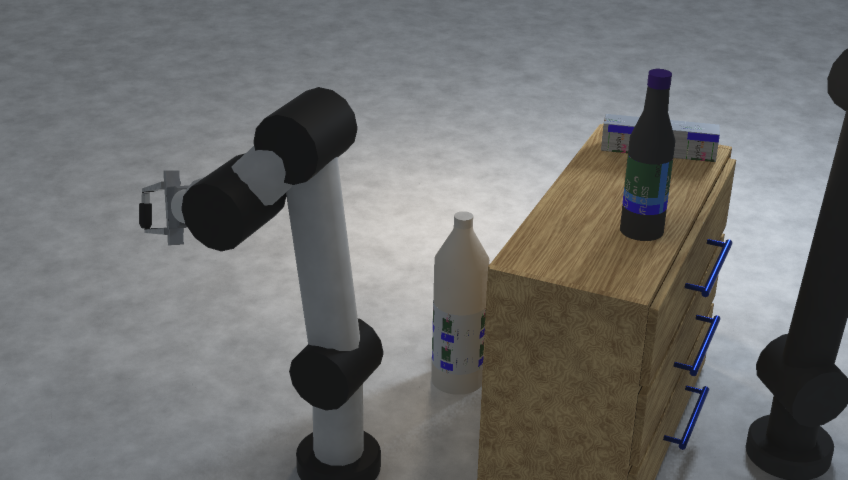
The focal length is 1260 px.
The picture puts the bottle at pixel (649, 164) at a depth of 5.4 ft.
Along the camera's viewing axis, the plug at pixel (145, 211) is 6.0 ft out.
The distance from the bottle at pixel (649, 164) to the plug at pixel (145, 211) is 2.4 ft.
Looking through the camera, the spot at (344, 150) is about 5.5 ft away.
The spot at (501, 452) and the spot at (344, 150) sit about 1.6 ft from each other.
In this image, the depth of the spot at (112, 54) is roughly 11.1 ft.
